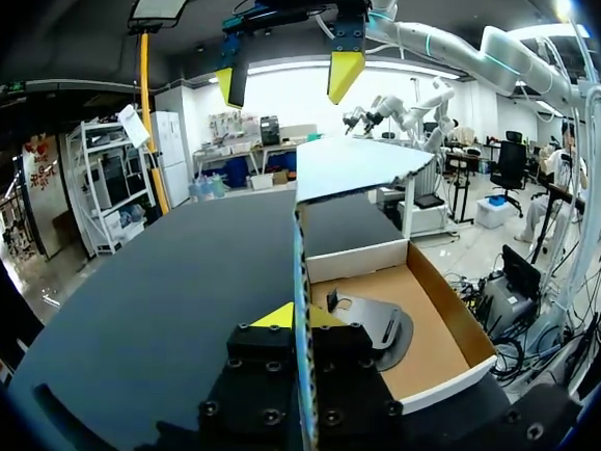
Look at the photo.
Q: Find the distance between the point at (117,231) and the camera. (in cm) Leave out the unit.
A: 224.6
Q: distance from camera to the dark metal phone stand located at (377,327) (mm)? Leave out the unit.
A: 177
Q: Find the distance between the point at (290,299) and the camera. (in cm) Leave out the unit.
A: 25.5
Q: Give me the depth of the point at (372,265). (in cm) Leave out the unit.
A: 27.4
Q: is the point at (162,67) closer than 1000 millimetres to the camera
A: no
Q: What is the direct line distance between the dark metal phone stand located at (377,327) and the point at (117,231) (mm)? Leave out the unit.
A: 3309
